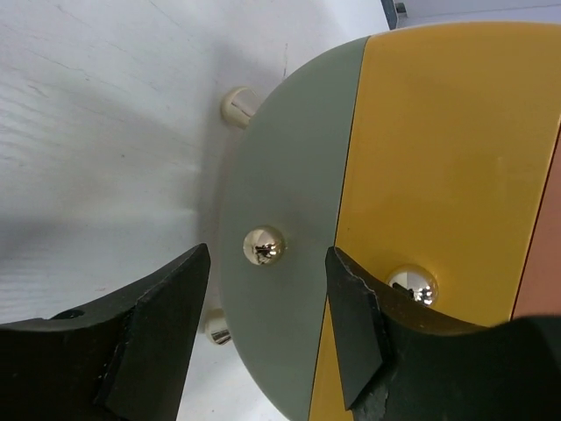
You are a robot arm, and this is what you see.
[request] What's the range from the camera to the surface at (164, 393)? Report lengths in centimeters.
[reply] 10 cm
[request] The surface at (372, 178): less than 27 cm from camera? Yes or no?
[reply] yes
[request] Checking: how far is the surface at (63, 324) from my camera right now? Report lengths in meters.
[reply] 0.06 m
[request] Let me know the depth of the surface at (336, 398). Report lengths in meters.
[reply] 0.18 m
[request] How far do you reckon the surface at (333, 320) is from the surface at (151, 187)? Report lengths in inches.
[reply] 5 in
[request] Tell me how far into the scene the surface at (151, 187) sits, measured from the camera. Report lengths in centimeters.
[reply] 19 cm
